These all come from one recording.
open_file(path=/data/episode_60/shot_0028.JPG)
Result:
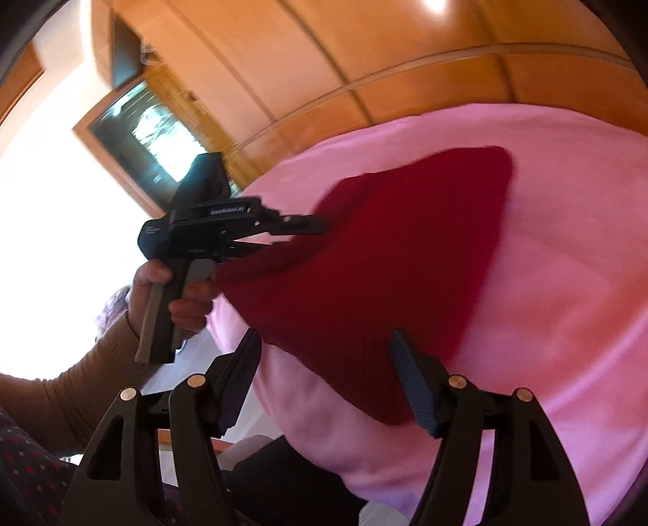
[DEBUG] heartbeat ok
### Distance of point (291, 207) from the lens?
40.8 centimeters

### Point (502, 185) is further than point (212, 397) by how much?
11.0 centimeters

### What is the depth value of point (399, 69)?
38.3 centimeters

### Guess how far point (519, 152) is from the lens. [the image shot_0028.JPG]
19.5 centimeters

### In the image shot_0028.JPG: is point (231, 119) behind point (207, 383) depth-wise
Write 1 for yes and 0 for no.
1

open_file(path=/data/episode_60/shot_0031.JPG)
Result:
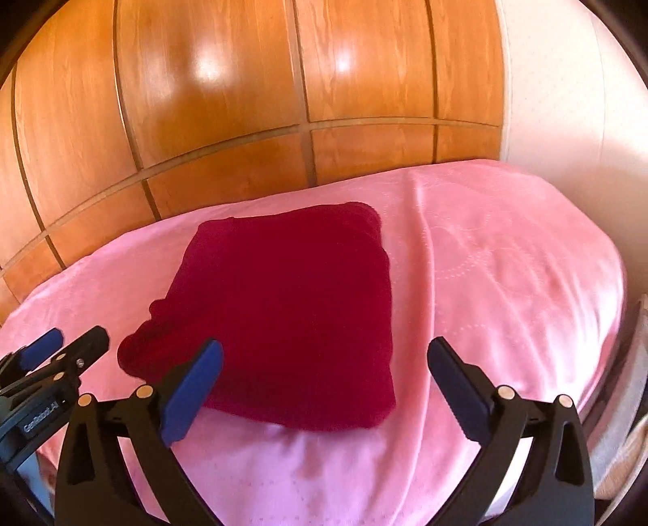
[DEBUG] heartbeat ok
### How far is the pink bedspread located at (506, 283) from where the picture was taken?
20.4 centimeters

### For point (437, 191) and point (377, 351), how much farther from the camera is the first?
21.8 centimeters

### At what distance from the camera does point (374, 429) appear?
12.7 centimeters

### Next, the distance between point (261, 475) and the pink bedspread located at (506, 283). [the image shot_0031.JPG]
26.6 centimeters

